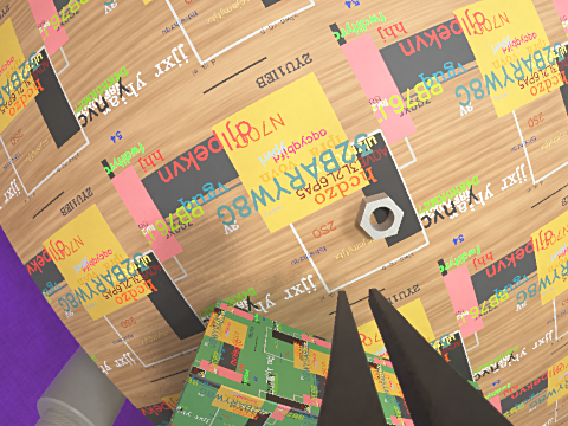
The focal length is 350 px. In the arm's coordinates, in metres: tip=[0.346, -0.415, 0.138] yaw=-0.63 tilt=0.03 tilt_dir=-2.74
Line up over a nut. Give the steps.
Nut: pixel (385, 226)
Going straight down, the gripper lands at: (324, 196)
Error right in the picture ≈ 0.039 m
Error up in the picture ≈ -0.020 m
Picture right, in the arm's axes = (cos(yaw), sin(yaw)) = (cos(-0.63), sin(-0.63)) = (0.808, -0.589)
Picture up, in the arm's axes = (-sin(yaw), cos(yaw)) = (0.589, 0.808)
Move = error right × picture right + error up × picture up = 0.039 × (0.808, -0.589) + (-0.020) × (0.589, 0.808) = (0.020, -0.039) m
Goal = tip + move = (0.346, -0.415) + (0.020, -0.039) = (0.366, -0.454) m
Length of the move = √(0.020² + (-0.039)²) = 0.044 m
Lined up to begin with (within 0.02 m)? 0.044 ≥ 0.02, so no
